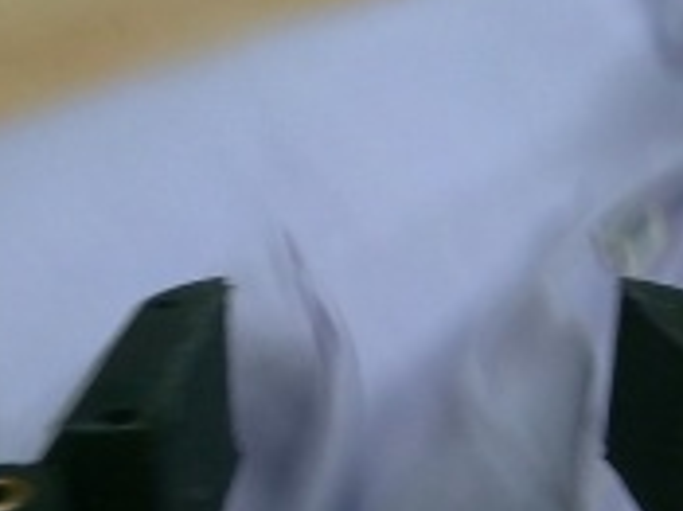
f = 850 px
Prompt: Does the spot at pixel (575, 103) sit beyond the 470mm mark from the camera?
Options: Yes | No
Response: No

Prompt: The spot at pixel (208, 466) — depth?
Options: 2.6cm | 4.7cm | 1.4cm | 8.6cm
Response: 8.6cm

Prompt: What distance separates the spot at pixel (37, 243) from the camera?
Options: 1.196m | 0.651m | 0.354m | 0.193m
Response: 0.193m

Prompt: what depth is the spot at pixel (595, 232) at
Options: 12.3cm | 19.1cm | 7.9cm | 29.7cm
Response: 19.1cm

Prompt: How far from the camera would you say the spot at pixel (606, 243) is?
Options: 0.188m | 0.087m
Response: 0.188m

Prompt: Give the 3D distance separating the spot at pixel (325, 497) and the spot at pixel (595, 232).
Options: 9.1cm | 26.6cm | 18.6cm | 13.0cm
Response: 9.1cm

